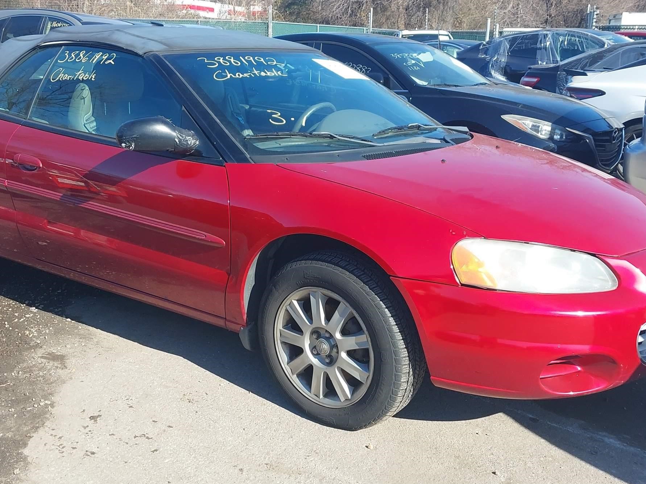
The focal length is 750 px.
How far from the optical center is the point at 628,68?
28.1 feet

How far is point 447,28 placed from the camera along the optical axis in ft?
119

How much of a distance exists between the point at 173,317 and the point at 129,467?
1542 millimetres

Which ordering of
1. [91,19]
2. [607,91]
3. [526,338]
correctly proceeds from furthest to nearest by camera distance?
[91,19]
[607,91]
[526,338]

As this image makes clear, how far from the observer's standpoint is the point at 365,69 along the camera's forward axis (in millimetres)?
7183

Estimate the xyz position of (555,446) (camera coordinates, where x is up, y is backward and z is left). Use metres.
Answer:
(-0.84, -3.12, -0.96)

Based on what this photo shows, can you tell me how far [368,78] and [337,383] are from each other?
220 cm

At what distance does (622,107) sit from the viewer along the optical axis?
8.24 metres

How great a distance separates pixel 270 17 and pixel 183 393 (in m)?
16.9

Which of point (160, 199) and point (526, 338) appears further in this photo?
point (160, 199)

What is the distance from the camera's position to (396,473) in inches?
114

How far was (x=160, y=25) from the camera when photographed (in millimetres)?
4700

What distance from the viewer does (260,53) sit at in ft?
13.5

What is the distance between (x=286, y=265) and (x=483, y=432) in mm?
1102

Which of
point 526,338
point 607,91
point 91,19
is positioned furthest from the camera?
point 91,19

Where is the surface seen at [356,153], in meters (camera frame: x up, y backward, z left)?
(0.40, -3.41, -0.15)

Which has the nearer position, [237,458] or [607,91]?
[237,458]

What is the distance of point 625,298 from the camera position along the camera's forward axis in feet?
9.22

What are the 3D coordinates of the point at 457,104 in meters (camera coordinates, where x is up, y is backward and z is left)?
(1.20, -6.62, -1.17)

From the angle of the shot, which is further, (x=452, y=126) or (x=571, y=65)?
(x=571, y=65)

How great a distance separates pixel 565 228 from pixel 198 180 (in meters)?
1.55

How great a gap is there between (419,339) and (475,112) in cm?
404

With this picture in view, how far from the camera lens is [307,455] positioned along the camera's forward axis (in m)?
3.00
